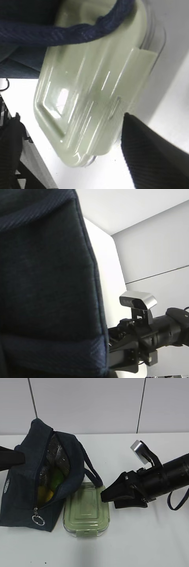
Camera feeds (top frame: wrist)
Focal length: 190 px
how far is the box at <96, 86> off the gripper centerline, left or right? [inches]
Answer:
right by 0.8
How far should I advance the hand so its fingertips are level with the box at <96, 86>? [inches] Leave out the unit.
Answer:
1.2
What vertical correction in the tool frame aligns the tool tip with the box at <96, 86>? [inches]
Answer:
up by 0.6
